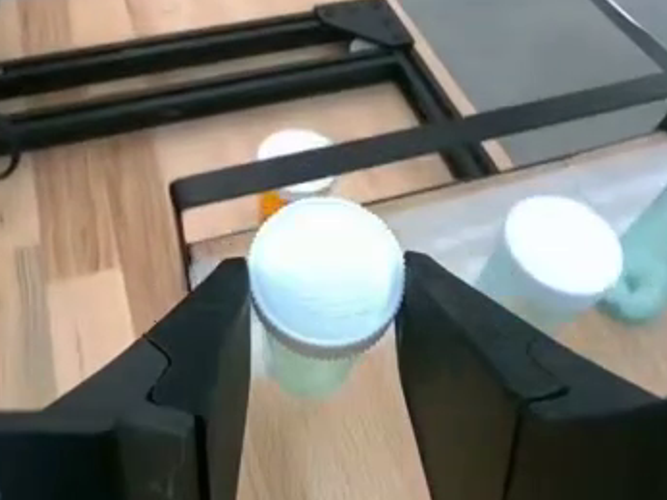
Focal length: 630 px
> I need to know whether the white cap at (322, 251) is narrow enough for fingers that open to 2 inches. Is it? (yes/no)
yes
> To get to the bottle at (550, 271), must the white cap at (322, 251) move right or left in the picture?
right
